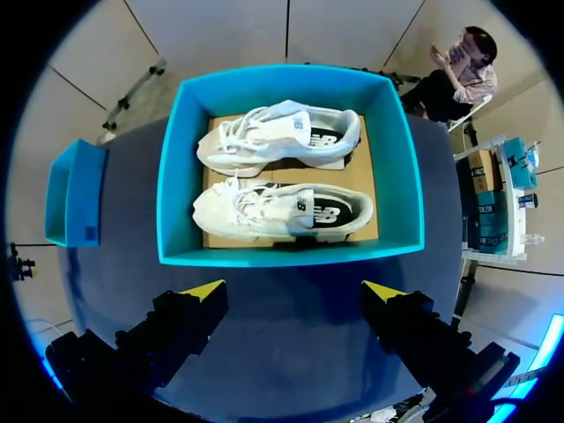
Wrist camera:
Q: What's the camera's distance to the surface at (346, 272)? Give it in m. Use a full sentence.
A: The camera sees the surface at (346, 272) at a depth of 0.349m.
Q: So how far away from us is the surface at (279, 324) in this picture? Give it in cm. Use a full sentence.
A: The surface at (279, 324) has a depth from the camera of 33.6cm.
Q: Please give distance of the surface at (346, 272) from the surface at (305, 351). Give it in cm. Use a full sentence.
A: The straight-line distance between the surface at (346, 272) and the surface at (305, 351) is 20.5cm.
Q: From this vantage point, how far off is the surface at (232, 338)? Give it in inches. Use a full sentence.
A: The surface at (232, 338) sits 12.9in from the camera.
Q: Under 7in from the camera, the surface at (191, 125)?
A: No.
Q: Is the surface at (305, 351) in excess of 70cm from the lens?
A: No.
